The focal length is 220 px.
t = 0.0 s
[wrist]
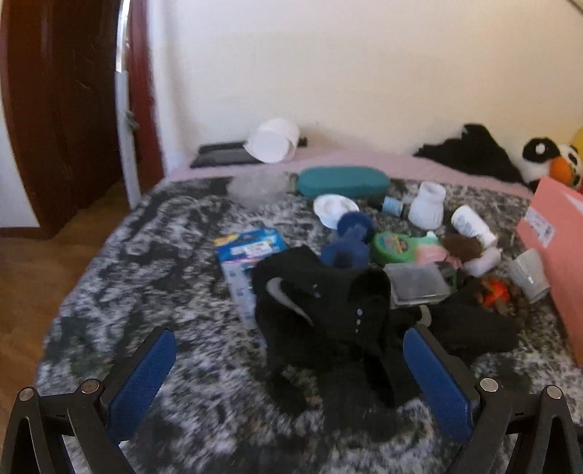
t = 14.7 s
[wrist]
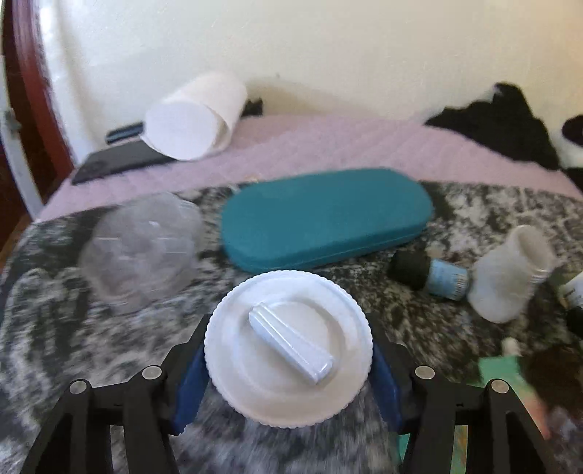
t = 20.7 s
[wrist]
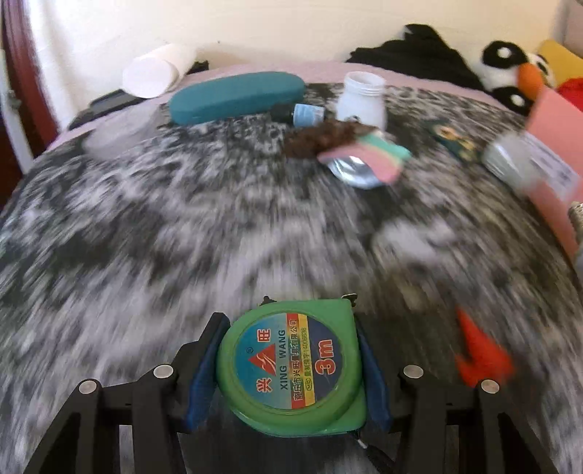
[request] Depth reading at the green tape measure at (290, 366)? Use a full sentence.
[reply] Relative to the camera, the green tape measure at (290, 366) sits at a depth of 3.0 inches.
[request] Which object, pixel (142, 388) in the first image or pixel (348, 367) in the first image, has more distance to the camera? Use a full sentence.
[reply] Of the two, pixel (142, 388) in the first image and pixel (348, 367) in the first image, the farther is pixel (348, 367) in the first image.
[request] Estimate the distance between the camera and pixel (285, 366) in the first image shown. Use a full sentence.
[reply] The camera is separated from pixel (285, 366) in the first image shown by 7.6 inches.
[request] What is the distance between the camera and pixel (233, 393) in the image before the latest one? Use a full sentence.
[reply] The distance from the camera to pixel (233, 393) in the image before the latest one is 2.7 inches.
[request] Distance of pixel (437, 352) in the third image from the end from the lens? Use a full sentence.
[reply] Looking through the camera, pixel (437, 352) in the third image from the end is about 2.5 inches away.
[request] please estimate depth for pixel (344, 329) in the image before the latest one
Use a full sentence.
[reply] The z-distance from the camera to pixel (344, 329) in the image before the latest one is 3.2 inches.
